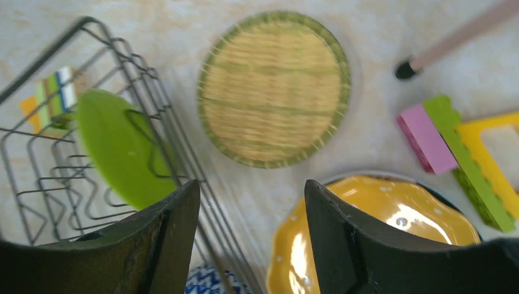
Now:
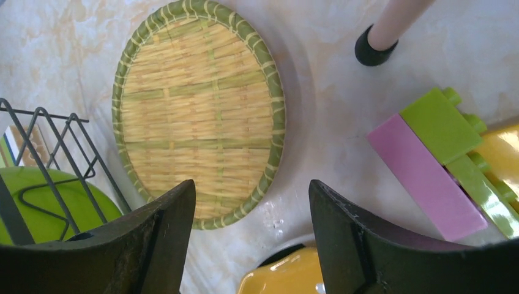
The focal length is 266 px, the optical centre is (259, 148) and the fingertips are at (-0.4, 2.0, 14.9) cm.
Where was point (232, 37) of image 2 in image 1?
[319, 43]
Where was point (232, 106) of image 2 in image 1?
[306, 87]
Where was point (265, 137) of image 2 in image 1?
[330, 109]
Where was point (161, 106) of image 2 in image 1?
[243, 78]
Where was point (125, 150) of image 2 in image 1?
[202, 103]
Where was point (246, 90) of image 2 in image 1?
[320, 78]
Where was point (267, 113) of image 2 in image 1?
[334, 94]
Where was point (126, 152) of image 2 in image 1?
[202, 105]
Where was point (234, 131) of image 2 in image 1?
[304, 103]
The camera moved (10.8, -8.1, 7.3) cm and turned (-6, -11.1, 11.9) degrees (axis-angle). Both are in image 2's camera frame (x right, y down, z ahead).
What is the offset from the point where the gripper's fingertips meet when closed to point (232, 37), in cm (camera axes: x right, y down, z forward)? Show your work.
Same point in image 1: (319, 43)
Lens distortion: small
Without the rotation = (319, 43) rotated by (6, 11.1, -11.9) degrees = (351, -15)
Disparity in x = 351 - 232 = 119 px
Pixels from centre = 351 - 259 = 92 px
Depth = (focal length * move right - pixels from centre * move ahead) / disparity = (266 * 10.8 - 92 * 7.3) / 119 = (2872.8 - 671.6) / 119 = 2201.2 / 119 = 18.5 cm
Right of the camera = (x - centre x) * depth / focal length = (232 - 259) * 18.5 / 266 = -1.9 cm
Down from the camera = (y - centre y) * depth / focal length = (37 - 148) * 18.5 / 266 = -7.7 cm
From the fingertips = (right, down, depth) - fingertips = (-1.9, -7.7, 18.5) - (-0.4, 2.0, 14.9) = (-1.5, -9.7, 3.6) cm
Between the fingers? no
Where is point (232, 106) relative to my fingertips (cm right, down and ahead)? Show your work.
Same point in image 1: (306, 87)
Lens distortion: small
Without the rotation = (306, 87) rotated by (6, 11.1, -11.9) degrees = (346, 38)
Disparity in x = 346 - 232 = 114 px
Pixels from centre = 346 - 259 = 87 px
Depth = (focal length * move right - pixels from centre * move ahead) / disparity = (266 * 10.8 - 87 * 7.3) / 114 = (2872.8 - 635.1) / 114 = 2237.7 / 114 = 19.6 cm
Right of the camera = (x - centre x) * depth / focal length = (232 - 259) * 19.6 / 266 = -2.0 cm
Down from the camera = (y - centre y) * depth / focal length = (106 - 148) * 19.6 / 266 = -3.1 cm
From the fingertips = (right, down, depth) - fingertips = (-2.0, -3.1, 19.6) - (-0.4, 2.0, 14.9) = (-1.6, -5.1, 4.7) cm
Between the fingers? no
